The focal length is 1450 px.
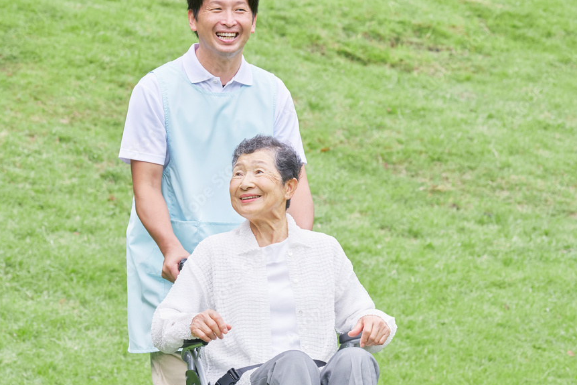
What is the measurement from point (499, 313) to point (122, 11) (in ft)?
27.9

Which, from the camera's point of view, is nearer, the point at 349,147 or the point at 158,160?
the point at 158,160

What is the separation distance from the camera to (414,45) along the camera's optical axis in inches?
805

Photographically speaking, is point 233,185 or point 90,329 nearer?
point 233,185

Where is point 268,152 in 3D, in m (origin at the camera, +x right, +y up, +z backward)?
(-0.07, 0.15, -5.28)

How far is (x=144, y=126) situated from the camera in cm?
556

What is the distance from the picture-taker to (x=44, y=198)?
12.8m

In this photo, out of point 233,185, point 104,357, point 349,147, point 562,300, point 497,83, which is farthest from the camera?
point 497,83

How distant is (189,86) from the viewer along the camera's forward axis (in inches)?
227

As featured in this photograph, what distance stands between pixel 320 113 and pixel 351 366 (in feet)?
39.5

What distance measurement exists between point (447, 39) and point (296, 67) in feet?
12.6

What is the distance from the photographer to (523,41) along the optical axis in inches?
842

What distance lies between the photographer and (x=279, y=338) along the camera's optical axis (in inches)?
198

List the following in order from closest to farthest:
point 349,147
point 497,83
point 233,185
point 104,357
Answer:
point 233,185
point 104,357
point 349,147
point 497,83

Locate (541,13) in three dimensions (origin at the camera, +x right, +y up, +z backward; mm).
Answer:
(3950, 2805, -22647)

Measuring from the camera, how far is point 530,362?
10.2 m

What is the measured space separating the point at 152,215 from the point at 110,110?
399 inches

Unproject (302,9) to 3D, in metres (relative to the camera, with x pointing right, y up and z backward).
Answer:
(0.21, 2.63, -20.73)

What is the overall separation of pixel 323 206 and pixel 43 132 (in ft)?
9.55

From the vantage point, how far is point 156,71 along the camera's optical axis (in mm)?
5759

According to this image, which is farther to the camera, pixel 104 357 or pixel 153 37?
pixel 153 37

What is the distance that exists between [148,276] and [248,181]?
944mm

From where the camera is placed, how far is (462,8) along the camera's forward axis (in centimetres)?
2243
